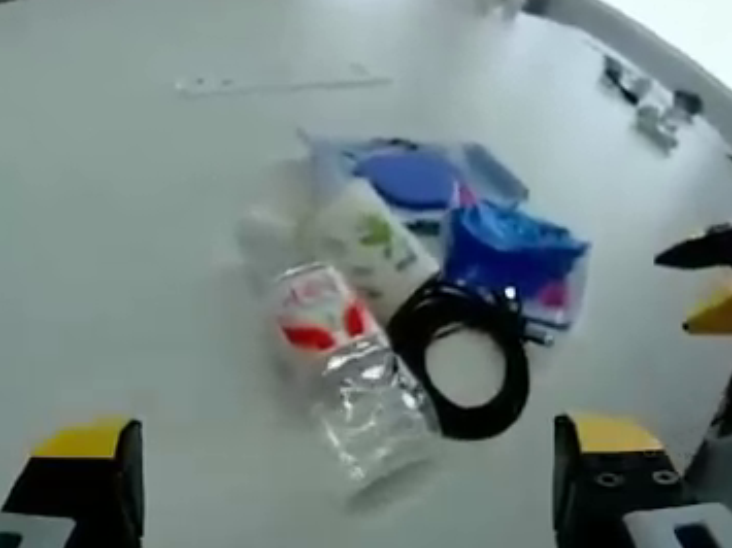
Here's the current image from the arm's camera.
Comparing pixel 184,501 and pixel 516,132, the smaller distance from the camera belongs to pixel 184,501.
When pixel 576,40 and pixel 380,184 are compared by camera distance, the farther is pixel 576,40.
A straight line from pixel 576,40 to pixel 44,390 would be 70.8 inches long.
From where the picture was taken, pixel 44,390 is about 7.9 inches away.
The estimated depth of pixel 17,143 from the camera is 12.4 inches.
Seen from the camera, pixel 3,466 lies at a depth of 6.4 inches.
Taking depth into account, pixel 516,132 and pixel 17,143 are 24.2 inches apart.
